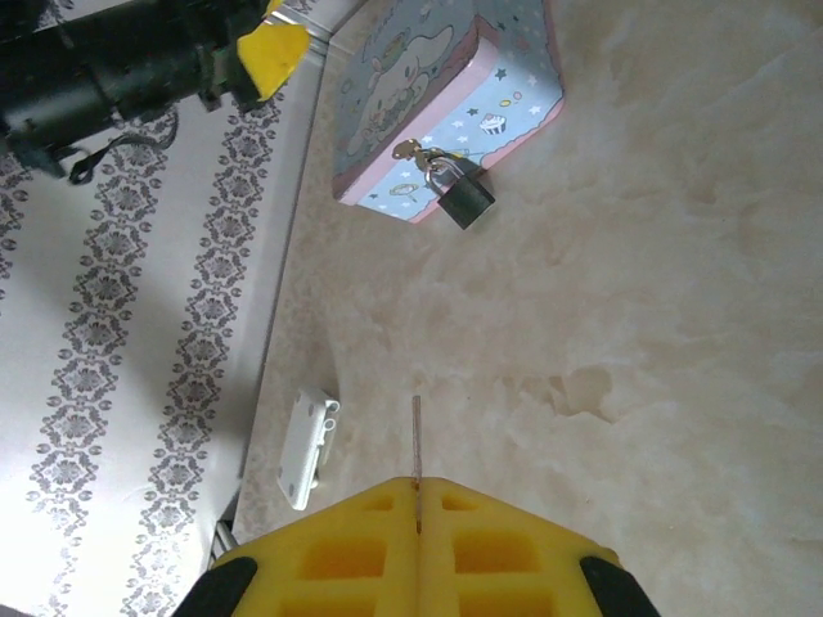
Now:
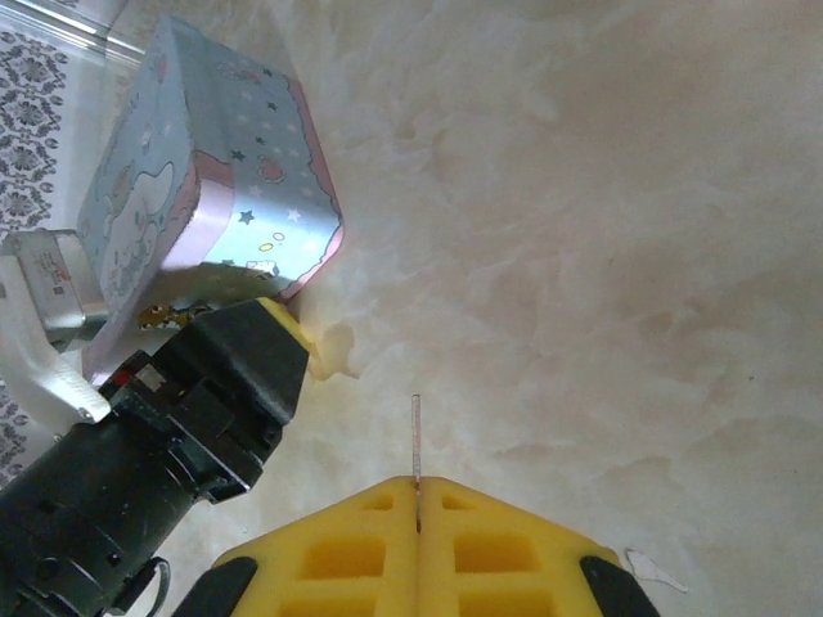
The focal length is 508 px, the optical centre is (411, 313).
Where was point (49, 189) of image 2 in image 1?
[264, 175]
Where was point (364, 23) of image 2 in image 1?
[657, 76]
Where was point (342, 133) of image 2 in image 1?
[617, 181]
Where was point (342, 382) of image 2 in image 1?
[591, 422]
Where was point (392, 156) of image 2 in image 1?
[682, 216]
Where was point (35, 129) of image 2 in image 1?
[260, 121]
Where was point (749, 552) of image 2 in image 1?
out of view
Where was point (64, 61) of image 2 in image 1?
hidden
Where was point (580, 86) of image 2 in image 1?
out of view
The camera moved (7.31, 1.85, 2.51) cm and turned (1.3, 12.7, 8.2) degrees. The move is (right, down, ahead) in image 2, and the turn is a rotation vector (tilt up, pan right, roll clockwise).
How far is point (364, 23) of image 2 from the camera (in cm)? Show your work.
Same point in image 1: (657, 76)
Lens distortion: small
Corrected for the turn = (657, 76) rotated by (-1.3, -12.7, -8.2) degrees = (497, 83)
Parallax in x = 497 - 364 = 133 px
Pixels from centre = 497 - 411 = 86 px
Depth = (focal length × move right - pixels from centre × move ahead) / parallax = (508 × 7.31 - 86 × 2.51) / 133 = (3713.48 - 215.86) / 133 = 3497.62 / 133 = 26.3 cm
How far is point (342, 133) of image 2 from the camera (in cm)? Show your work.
Same point in image 1: (617, 181)
Lens distortion: small
Corrected for the turn = (617, 181) rotated by (-1.3, -12.7, -8.2) degrees = (476, 182)
Parallax in x = 476 - 342 = 134 px
Pixels from centre = 476 - 411 = 65 px
Depth = (focal length × move right - pixels from centre × move ahead) / parallax = (508 × 7.31 - 65 × 2.51) / 134 = (3713.48 - 163.15) / 134 = 3550.33 / 134 = 26.5 cm
